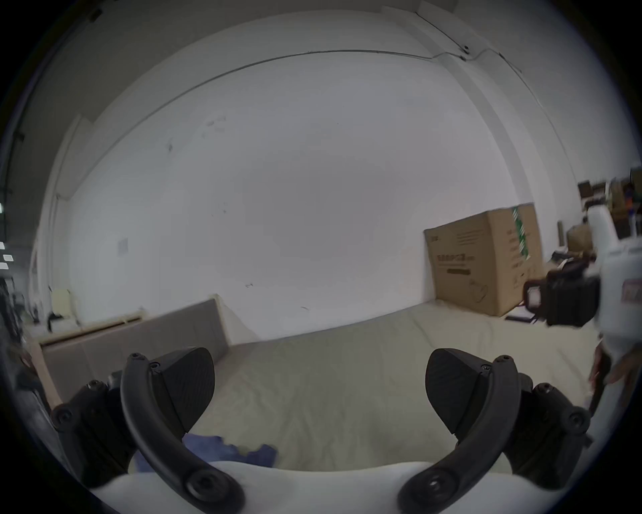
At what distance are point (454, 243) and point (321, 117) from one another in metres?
1.320

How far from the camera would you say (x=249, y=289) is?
120.5cm

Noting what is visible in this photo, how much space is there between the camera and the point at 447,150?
1220 millimetres

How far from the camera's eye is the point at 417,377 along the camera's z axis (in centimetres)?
48.5

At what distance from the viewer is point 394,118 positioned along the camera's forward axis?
1.236m

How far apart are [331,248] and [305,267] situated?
0.676 ft

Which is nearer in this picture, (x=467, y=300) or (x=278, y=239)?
(x=467, y=300)

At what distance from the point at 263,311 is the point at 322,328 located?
404 millimetres

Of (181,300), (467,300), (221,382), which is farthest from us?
(181,300)

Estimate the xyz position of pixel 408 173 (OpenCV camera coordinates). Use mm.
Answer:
(644, -626, 1230)

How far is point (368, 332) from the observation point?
38.18 inches

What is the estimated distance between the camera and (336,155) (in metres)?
1.237

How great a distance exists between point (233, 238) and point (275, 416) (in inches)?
43.23

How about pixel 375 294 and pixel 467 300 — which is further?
pixel 375 294

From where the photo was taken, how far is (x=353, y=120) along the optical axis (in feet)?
4.075

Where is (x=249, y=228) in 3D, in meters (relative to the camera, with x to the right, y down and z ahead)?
(-0.485, -0.197, 1.220)

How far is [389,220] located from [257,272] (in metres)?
0.954

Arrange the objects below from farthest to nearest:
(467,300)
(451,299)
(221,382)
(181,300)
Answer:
(181,300)
(451,299)
(467,300)
(221,382)

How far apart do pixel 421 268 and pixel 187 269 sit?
5.616 feet

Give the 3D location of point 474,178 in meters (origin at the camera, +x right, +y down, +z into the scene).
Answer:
(1.336, -0.696, 1.211)

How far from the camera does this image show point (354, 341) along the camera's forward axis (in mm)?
904

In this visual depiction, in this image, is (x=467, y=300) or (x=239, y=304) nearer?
(x=467, y=300)

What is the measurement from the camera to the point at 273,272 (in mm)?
1212
